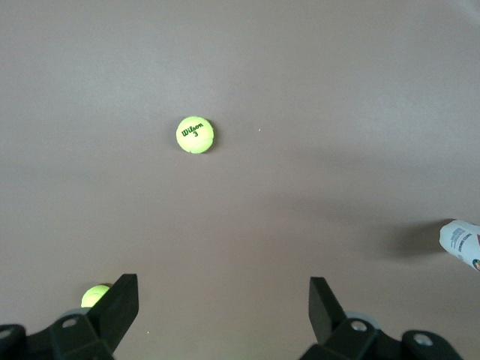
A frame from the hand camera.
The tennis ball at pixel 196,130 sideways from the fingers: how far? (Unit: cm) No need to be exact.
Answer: Best guess: 7 centimetres to the left.
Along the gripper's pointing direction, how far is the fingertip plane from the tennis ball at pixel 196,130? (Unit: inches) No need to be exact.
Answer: About 14 inches along the axis.
